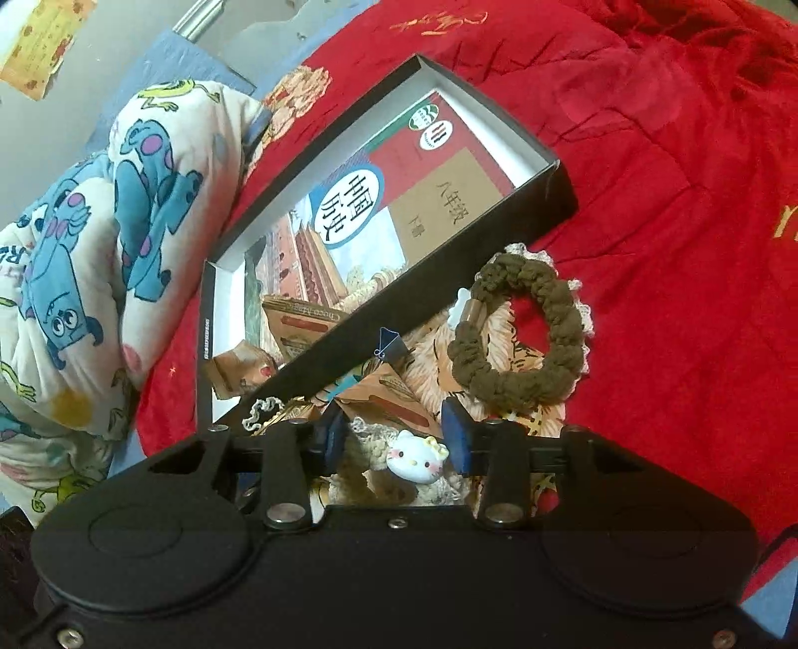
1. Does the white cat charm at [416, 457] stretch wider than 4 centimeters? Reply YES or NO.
NO
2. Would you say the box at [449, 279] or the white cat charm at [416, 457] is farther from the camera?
Looks like the box.
